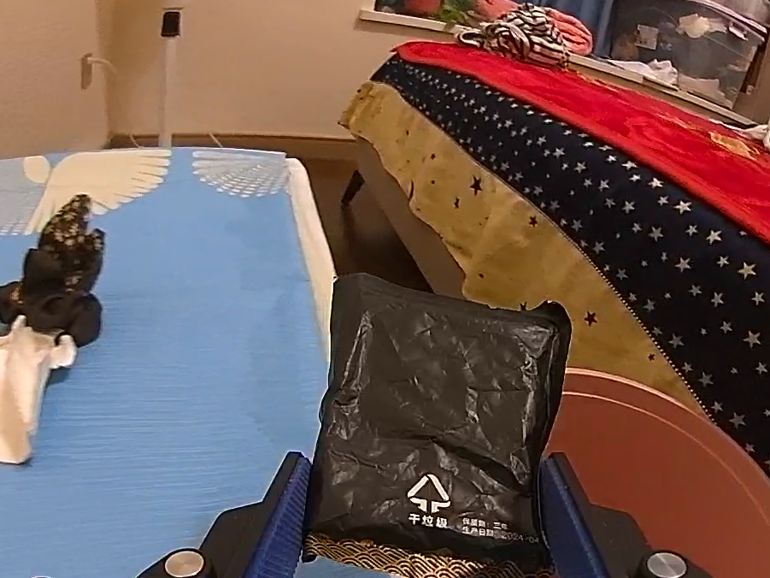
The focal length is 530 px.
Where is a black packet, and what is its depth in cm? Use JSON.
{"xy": [444, 392], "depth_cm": 12.8}
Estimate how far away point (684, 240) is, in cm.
35.7
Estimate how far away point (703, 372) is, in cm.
34.2
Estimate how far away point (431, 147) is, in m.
0.783
